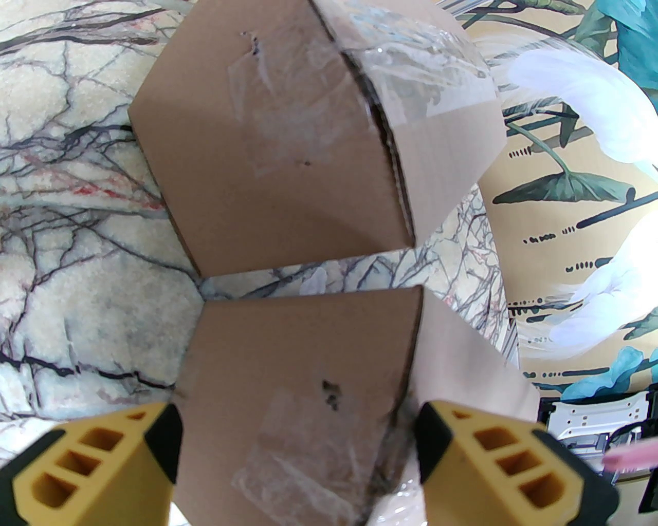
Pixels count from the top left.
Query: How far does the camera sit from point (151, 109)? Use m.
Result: 0.176 m.
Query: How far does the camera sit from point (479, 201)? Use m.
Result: 0.614 m.
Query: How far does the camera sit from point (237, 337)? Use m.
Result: 0.169 m.
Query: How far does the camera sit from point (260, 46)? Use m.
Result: 0.109 m.
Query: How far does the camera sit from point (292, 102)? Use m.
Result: 0.113 m.
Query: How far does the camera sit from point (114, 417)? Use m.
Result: 0.073 m.
